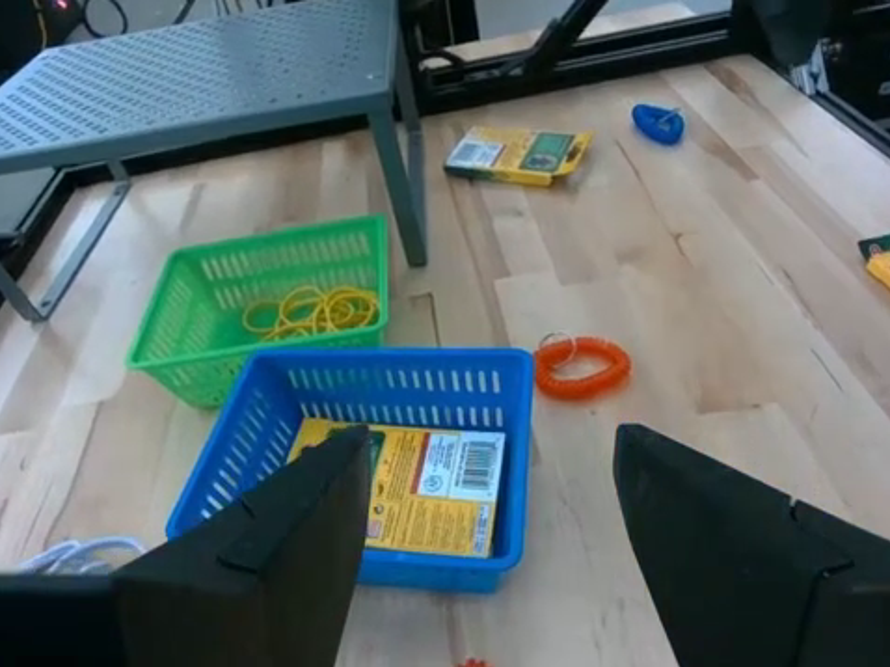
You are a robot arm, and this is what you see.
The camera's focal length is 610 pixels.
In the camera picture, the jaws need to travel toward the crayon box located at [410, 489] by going down.
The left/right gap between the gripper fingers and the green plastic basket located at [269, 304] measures 0.13 m left.
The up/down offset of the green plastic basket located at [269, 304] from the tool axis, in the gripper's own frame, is 0.07 m down.
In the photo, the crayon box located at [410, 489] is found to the left of the gripper.
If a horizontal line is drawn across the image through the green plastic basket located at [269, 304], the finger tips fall below it.
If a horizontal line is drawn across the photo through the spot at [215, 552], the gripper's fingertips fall above it.
